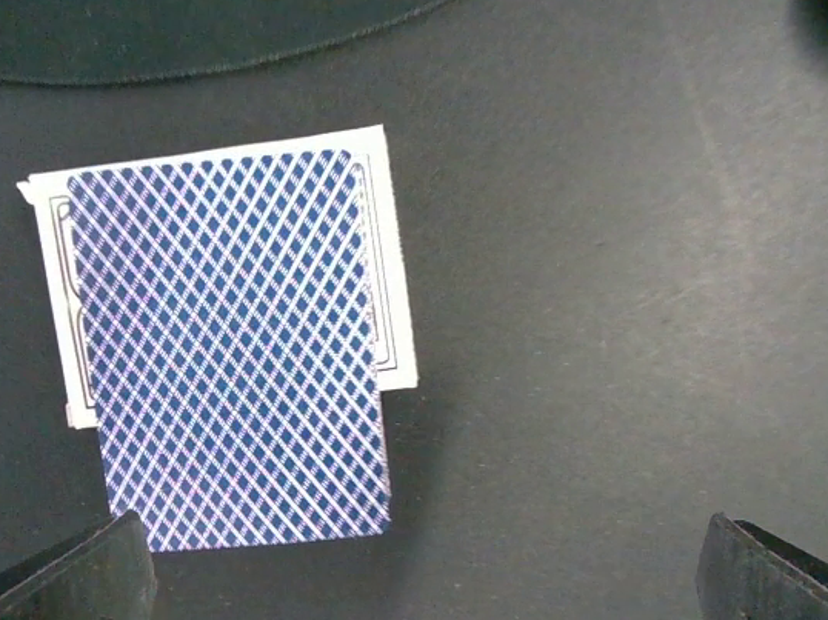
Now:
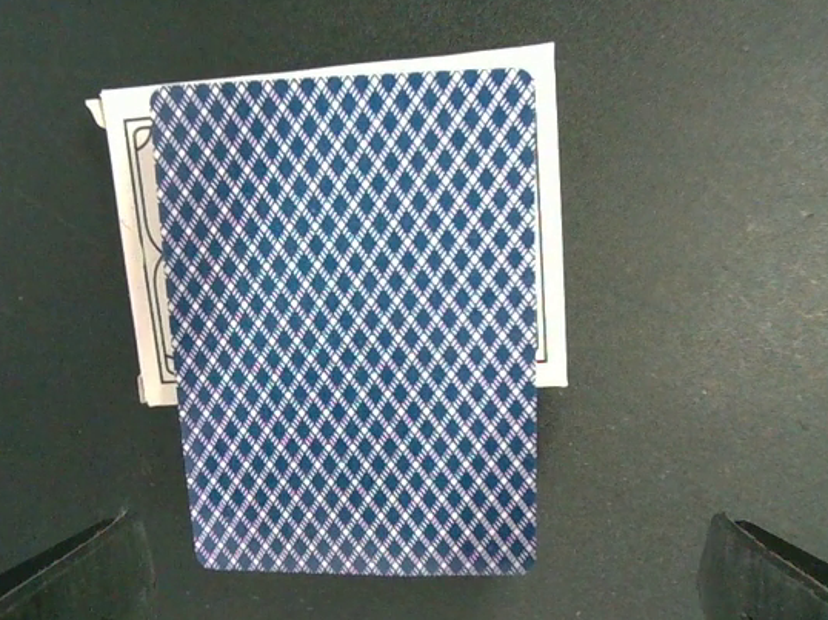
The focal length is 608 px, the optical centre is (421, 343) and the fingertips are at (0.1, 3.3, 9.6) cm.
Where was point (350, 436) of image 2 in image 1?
[235, 431]
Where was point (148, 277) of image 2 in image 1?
[72, 320]
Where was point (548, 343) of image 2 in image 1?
[397, 353]
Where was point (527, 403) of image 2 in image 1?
[369, 396]
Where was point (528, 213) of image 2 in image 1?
[357, 251]
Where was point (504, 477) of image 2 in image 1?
[357, 455]
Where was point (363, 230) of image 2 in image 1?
[235, 271]
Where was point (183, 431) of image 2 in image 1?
[102, 439]
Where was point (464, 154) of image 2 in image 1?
[306, 212]
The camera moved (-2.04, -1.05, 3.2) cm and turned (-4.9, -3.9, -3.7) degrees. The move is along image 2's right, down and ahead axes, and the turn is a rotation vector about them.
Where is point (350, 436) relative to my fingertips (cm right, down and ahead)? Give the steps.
In image 1: (235, 431)
Lens distortion: small
Without the rotation = (235, 431) rotated by (4.9, 3.9, 3.7) degrees = (277, 367)
Shift in x = 277 − 350 = -73 px
Pixels from centre = 277 − 421 = -144 px
Depth = (focal length × move right − pixels from centre × move ahead) ÷ shift = (608 × (-2.04) − (-144) × 3.2) ÷ (-73) = (-1240.32 − (-460.8)) ÷ (-73) = -779.52 ÷ (-73) = 10.7 cm
Right of the camera = (x − centre x) × depth ÷ focal length = (350 − 421) × 10.7 ÷ 608 = -1.2 cm
Down from the camera = (y − centre y) × depth ÷ focal length = (436 − 343) × 10.7 ÷ 608 = 1.6 cm
Offset = (right, down, depth) − fingertips = (-1.2, 1.6, 10.7) − (0.1, 3.3, 9.6) = (-1.3, -1.7, 1.1) cm
Would closing now pinch that exact spot? no
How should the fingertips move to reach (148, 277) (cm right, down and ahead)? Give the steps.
In image 1: (72, 320)
Lens distortion: small
Without the rotation = (72, 320) rotated by (4.9, 3.9, 3.7) degrees = (126, 249)
Shift in y = 249 − 277 = -28 px
Pixels from centre = 249 − 343 = -94 px
Depth = (focal length × move down − pixels from centre × move ahead) ÷ shift = (608 × (-1.05) − (-94) × 3.2) ÷ (-28) = (-638.4 − (-300.8)) ÷ (-28) = -337.6 ÷ (-28) = 12.1 cm
Right of the camera = (x − centre x) × depth ÷ focal length = (148 − 421) × 12.1 ÷ 608 = -5.4 cm
Down from the camera = (y − centre y) × depth ÷ focal length = (277 − 343) × 12.1 ÷ 608 = -1.3 cm
Offset = (right, down, depth) − fingertips = (-5.4, -1.3, 12.1) − (0.1, 3.3, 9.6) = (-5.5, -4.6, 2.5) cm
Would closing now pinch that exact spot? no
